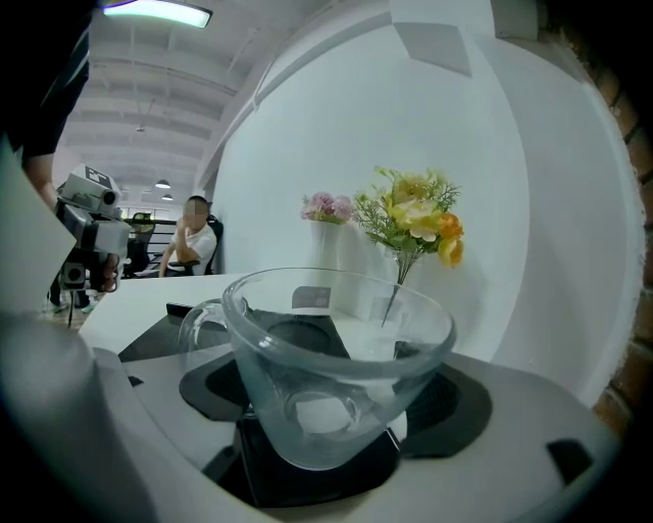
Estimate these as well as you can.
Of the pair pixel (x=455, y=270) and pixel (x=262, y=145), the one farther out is pixel (x=262, y=145).
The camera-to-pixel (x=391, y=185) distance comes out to 21 cm.
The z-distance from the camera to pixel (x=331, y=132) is 43 cm.
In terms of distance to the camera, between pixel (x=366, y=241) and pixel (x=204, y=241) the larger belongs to pixel (x=204, y=241).
